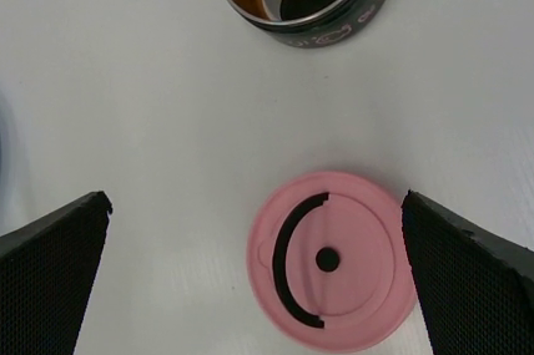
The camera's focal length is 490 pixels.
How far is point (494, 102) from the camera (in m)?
0.318
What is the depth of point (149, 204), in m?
0.417
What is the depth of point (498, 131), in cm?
31.5
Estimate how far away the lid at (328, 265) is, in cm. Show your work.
Real size ~ 12.1 cm
Endpoints: (312, 173), (344, 352)
Size in the image = sqrt((344 - 312)**2 + (352 - 173)**2) = 182 px
Depth = focal length * real size / size in the image = 490 * 12.1 / 182 = 32.6 cm
